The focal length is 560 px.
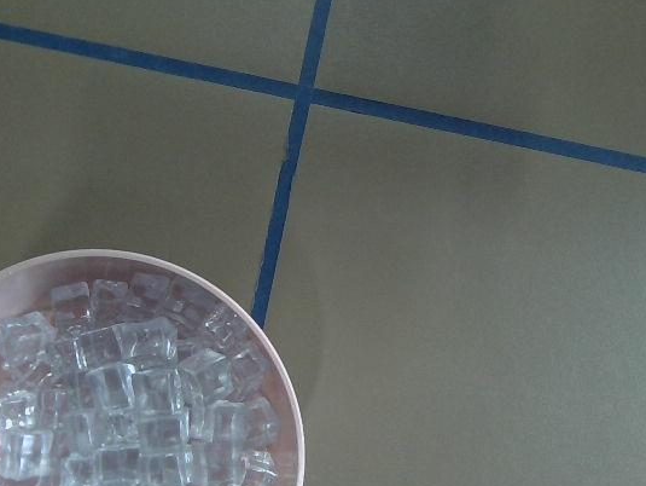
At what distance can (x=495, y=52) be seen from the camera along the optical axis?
0.37 m

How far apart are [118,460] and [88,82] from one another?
23.5 cm

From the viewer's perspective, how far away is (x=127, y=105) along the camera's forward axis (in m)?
0.37

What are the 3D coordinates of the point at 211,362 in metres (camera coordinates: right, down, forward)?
(-0.061, 0.066, 0.307)

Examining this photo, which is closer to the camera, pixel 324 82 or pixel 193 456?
pixel 193 456

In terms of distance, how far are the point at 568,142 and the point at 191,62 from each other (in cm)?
25.3

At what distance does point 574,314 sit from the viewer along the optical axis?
371 millimetres

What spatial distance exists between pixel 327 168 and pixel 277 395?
0.15m

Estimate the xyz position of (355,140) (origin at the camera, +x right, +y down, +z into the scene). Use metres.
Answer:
(0.021, -0.067, 0.369)

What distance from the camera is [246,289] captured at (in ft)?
1.21

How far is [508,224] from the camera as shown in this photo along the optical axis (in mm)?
371

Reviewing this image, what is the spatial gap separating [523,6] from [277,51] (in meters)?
0.16

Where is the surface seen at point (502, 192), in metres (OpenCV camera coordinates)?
(0.119, -0.033, 0.370)

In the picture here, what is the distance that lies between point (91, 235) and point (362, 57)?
0.21m

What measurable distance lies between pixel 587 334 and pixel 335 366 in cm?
17.0

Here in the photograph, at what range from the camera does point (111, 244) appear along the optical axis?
1.202 feet

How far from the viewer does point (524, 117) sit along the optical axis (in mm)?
371

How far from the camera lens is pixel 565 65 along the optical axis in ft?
1.22

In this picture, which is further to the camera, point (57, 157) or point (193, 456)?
point (57, 157)

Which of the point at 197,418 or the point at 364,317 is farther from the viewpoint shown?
the point at 364,317

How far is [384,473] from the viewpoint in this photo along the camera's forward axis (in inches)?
14.52
